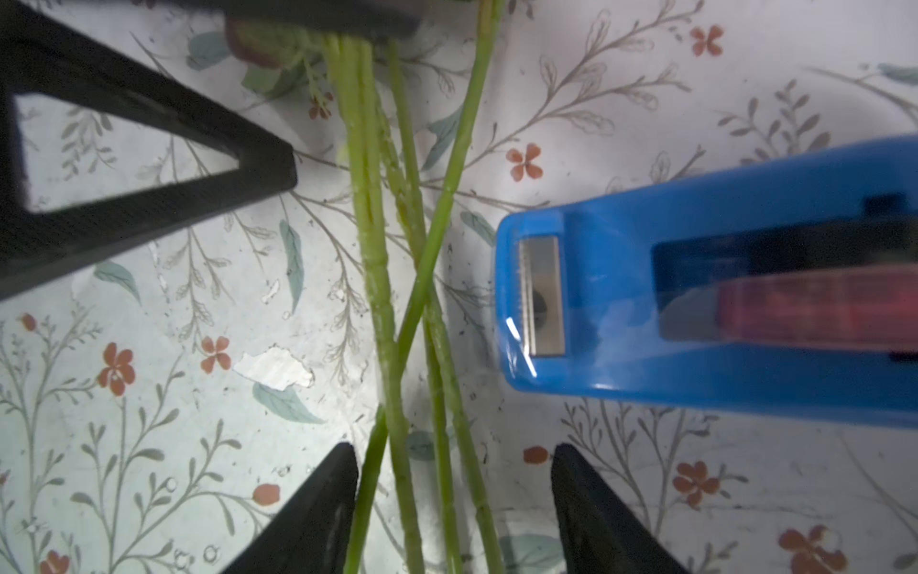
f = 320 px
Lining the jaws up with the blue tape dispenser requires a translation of 60 millimeters to the right and 54 millimeters up.
